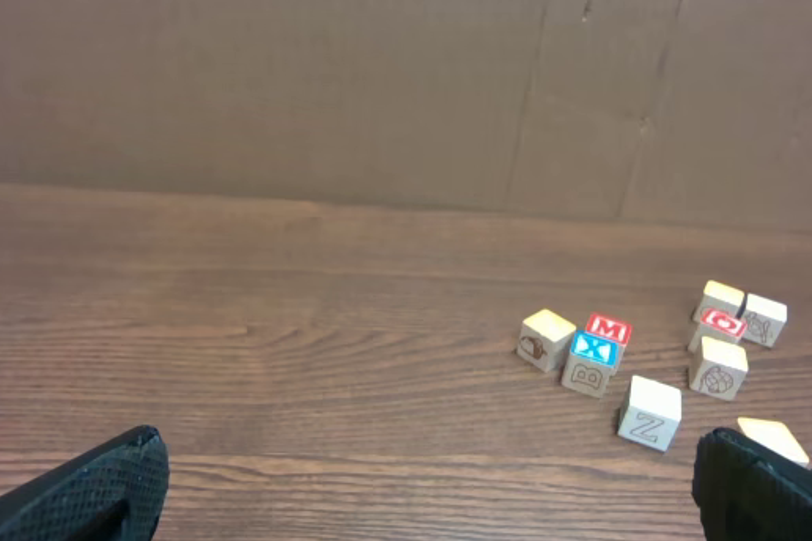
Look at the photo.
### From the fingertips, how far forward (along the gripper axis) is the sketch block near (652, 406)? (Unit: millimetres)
177mm

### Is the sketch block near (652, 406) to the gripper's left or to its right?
right

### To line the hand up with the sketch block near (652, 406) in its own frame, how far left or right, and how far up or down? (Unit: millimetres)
right 141mm, down 140mm

